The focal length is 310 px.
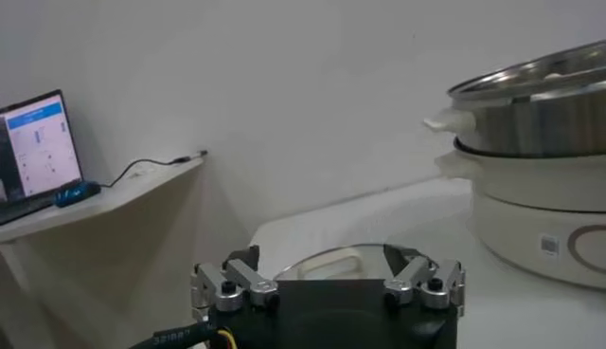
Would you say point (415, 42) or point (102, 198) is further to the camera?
point (415, 42)

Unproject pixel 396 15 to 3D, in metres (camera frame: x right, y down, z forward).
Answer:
(0.193, -0.344, 0.660)

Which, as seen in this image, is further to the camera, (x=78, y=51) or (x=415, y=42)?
(x=78, y=51)

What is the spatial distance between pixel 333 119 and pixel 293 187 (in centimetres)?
19.5

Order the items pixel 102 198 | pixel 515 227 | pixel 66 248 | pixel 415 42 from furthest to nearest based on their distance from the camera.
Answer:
pixel 66 248 > pixel 415 42 > pixel 102 198 > pixel 515 227

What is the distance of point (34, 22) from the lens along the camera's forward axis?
74.5 centimetres

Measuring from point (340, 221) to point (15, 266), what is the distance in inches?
39.55

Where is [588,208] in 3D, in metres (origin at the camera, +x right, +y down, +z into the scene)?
(0.257, 0.028, 0.280)

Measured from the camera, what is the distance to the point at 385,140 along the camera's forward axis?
735 millimetres

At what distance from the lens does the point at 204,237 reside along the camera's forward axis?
0.85 metres

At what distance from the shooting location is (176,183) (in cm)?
81.4

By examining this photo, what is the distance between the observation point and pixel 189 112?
761 mm

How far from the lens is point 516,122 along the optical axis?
298 mm

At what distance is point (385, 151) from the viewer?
0.74 m

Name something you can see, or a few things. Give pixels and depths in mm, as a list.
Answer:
- desk (398, 218): 605 mm

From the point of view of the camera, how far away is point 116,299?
3.054 ft

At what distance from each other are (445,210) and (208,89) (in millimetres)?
586

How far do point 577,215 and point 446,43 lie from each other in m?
0.50
